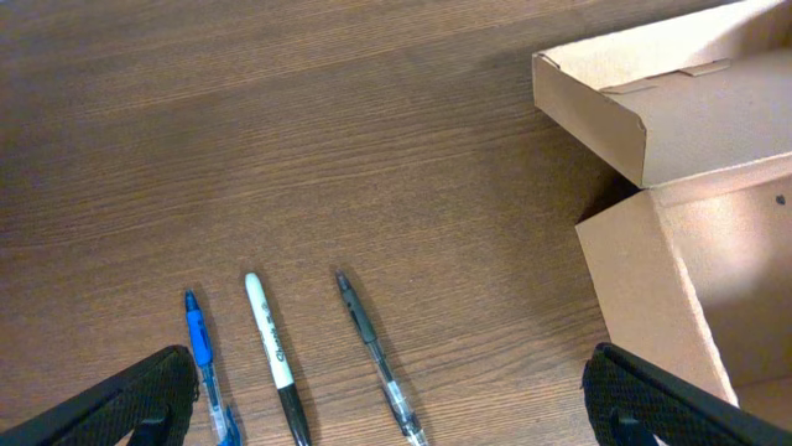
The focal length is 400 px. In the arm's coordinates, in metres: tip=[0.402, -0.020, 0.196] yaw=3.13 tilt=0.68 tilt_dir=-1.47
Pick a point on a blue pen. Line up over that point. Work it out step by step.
Blue pen: pixel (224, 425)
Spot straight below the gripper: (420, 330)
Error right in the image ≈ -0.140 m
Error up in the image ≈ -0.069 m
Image right, in the arm's axes = (cos(yaw), sin(yaw)) = (cos(3.13), sin(3.13)) = (-1.000, 0.012)
Image up, in the arm's axes = (-sin(yaw), cos(yaw)) = (-0.012, -1.000)
Move = error right × image right + error up × image up = -0.140 × (-1.000, 0.012) + (-0.069) × (-0.012, -1.000) = (0.141, 0.067) m
New position = tip + move = (0.402, -0.020) + (0.141, 0.067) = (0.543, 0.047) m
Length of the move = √(0.141² + 0.067²) = 0.156 m
Lined up already (within 0.02 m)? 0.156 ≥ 0.02, so no
